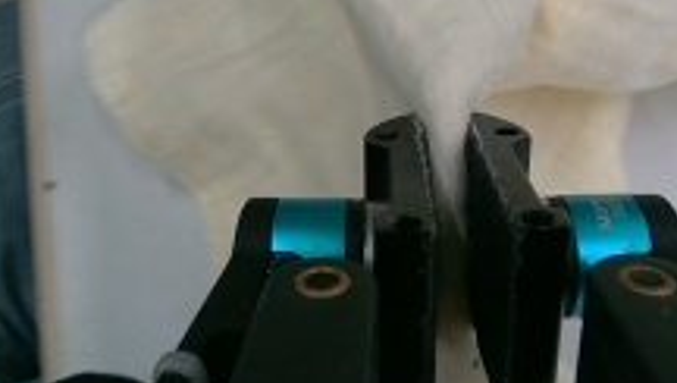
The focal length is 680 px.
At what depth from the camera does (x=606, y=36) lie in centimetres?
16.3

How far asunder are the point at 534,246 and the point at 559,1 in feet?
0.348

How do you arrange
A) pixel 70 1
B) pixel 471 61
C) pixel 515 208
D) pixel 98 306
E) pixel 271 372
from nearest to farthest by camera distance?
1. pixel 271 372
2. pixel 515 208
3. pixel 471 61
4. pixel 98 306
5. pixel 70 1

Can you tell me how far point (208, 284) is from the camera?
18.2cm

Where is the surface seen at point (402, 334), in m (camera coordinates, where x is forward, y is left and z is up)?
(0.081, -0.008, -0.017)

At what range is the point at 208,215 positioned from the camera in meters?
0.192

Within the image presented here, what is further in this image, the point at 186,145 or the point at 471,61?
the point at 186,145

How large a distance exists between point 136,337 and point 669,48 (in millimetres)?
153

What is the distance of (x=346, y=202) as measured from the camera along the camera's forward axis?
0.294ft

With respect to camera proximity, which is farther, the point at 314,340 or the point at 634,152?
the point at 634,152

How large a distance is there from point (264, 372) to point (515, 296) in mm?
33

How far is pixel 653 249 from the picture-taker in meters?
0.078

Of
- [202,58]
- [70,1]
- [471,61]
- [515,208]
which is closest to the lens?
[515,208]

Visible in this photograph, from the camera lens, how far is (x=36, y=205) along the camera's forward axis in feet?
0.662

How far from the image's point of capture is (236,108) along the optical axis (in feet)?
0.648

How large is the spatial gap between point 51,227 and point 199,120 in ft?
0.167

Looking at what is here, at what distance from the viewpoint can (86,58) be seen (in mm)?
218

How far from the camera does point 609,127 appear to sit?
0.184 m

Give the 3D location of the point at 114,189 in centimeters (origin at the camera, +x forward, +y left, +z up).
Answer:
(20.0, 6.4, 0.1)

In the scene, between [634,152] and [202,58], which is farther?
[202,58]

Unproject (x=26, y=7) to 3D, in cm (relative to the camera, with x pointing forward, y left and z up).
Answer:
(24.4, 11.1, 6.6)

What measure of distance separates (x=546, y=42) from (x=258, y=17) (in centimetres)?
8.8
